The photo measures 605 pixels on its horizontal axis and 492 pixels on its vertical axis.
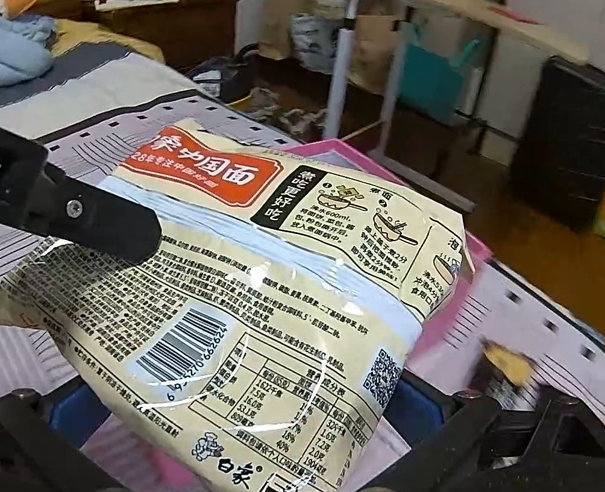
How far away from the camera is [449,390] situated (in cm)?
35.7

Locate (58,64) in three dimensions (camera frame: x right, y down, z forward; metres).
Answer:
(-0.524, -0.411, 0.827)

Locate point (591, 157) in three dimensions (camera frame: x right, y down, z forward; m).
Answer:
(0.942, -0.293, 1.214)

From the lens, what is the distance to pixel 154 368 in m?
0.10

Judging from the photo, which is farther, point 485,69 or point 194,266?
point 485,69

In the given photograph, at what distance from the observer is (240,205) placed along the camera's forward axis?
0.14 m

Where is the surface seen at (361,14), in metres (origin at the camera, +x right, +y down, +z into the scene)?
(0.219, -0.786, 1.378)

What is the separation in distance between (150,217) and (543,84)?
1.44 metres

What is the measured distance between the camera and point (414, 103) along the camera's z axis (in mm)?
1410

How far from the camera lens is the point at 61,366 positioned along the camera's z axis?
0.32 meters

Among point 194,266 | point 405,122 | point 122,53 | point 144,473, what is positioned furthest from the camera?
point 405,122

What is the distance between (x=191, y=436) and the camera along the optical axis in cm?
9.7

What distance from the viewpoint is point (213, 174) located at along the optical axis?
0.15m

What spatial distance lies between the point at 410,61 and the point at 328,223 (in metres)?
1.39

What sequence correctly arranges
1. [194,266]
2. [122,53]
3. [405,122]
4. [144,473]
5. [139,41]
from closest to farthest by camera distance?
[194,266] → [144,473] → [122,53] → [139,41] → [405,122]

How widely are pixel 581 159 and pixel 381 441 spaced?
4.362 feet

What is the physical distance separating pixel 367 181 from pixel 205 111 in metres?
0.62

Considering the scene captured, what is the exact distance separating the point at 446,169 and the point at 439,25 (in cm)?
60.0

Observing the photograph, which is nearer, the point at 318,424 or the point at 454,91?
the point at 318,424

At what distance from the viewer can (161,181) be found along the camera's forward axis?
152mm

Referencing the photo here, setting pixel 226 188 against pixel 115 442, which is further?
pixel 115 442

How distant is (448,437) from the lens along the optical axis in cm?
7.4

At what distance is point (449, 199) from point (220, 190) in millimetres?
1264
